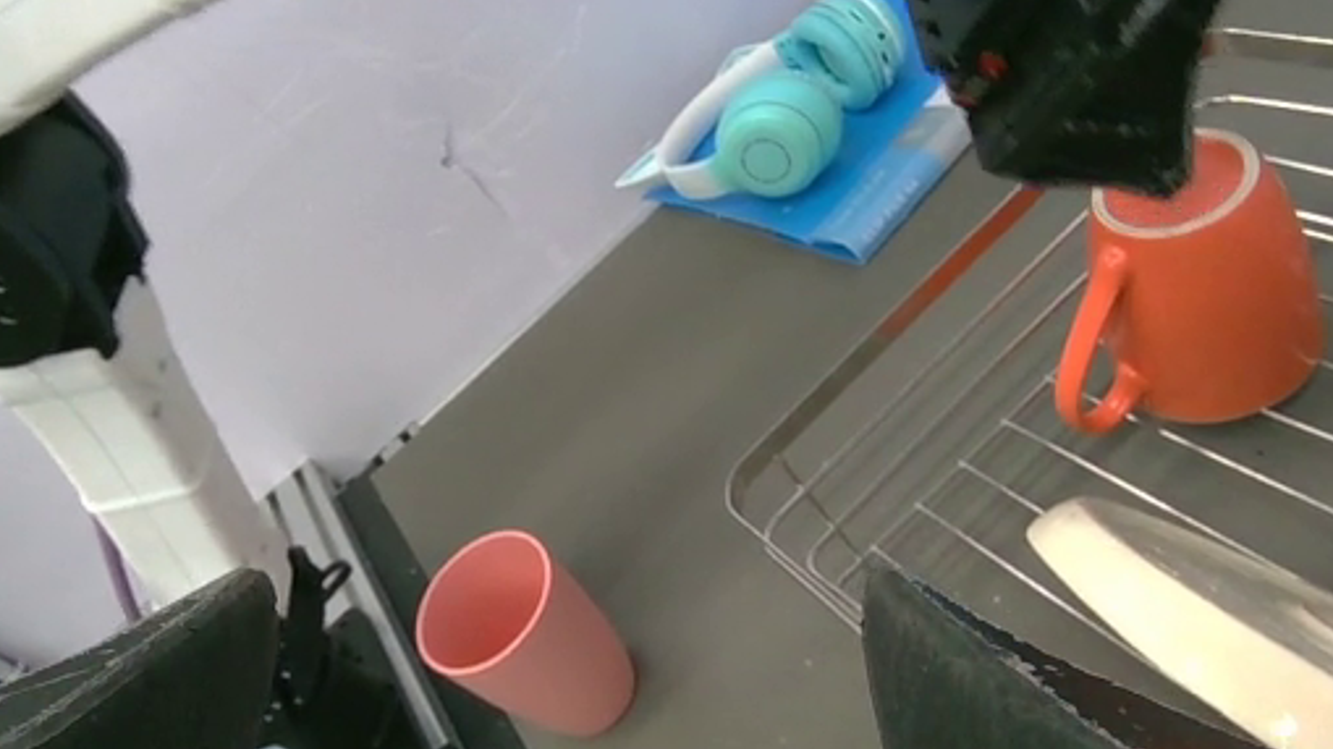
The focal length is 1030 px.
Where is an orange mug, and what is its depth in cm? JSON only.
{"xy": [1203, 299], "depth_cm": 38.9}
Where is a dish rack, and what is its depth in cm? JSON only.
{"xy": [917, 462], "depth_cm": 53.7}
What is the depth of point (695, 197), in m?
0.756
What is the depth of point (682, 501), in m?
0.611
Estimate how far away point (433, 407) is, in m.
0.904
